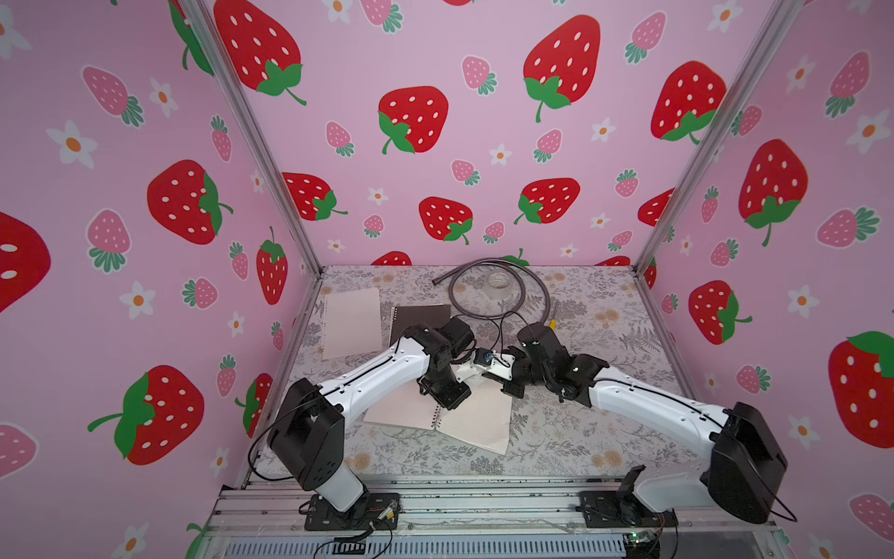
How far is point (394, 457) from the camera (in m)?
0.834
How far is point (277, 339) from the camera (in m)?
1.026
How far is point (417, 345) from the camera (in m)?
0.581
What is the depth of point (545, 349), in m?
0.614
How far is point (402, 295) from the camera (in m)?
1.165
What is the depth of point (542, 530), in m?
0.735
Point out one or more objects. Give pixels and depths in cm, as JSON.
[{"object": "torn white notebook page", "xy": [352, 320], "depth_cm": 109.6}]
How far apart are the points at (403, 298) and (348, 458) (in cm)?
51.7
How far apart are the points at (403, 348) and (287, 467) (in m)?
0.228
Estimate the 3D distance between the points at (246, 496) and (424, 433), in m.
0.431
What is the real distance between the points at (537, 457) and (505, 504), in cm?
13.0
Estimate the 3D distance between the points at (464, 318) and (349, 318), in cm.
37.1
